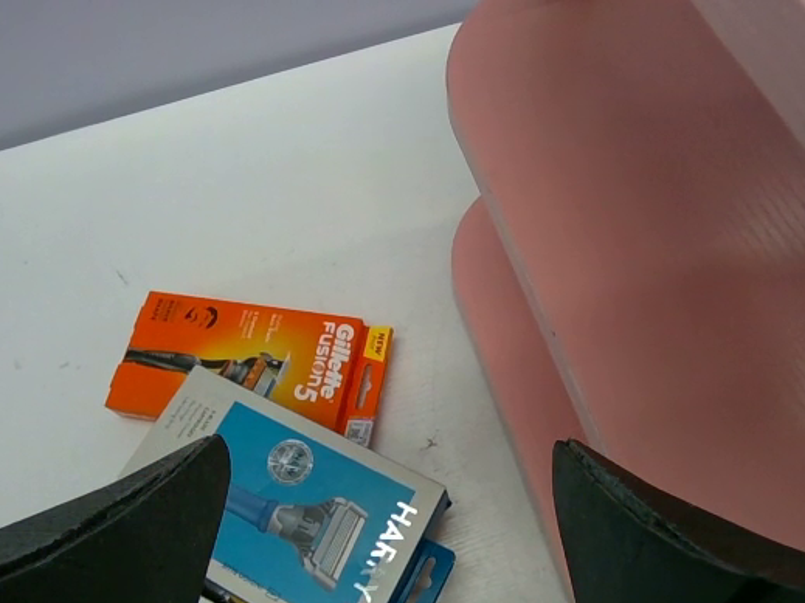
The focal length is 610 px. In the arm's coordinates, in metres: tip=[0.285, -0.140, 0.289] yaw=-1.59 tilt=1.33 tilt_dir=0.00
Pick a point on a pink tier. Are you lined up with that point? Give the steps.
Pink tier: pixel (723, 313)
Going straight down, the gripper lands at: (436, 574)
Gap right in the picture ≈ 0.122 m
Gap up in the picture ≈ 0.080 m
Picture right, in the arm's axes = (cos(yaw), sin(yaw)) = (cos(-1.59), sin(-1.59)) = (-0.019, -1.000)
Picture up, in the arm's axes = (-sin(yaw), cos(yaw)) = (1.000, -0.019)
Move = gap right · picture right + gap up · picture up = 0.122 · (-0.019, -1.000) + 0.080 · (1.000, -0.019) = (0.078, -0.124) m
Goal = tip + move = (0.285, -0.140) + (0.078, -0.124) = (0.363, -0.264) m
Distance to move = √(0.078² + (-0.124)²) = 0.146 m
Lined up (within 0.02 m)? 0.146 ≥ 0.02, so no
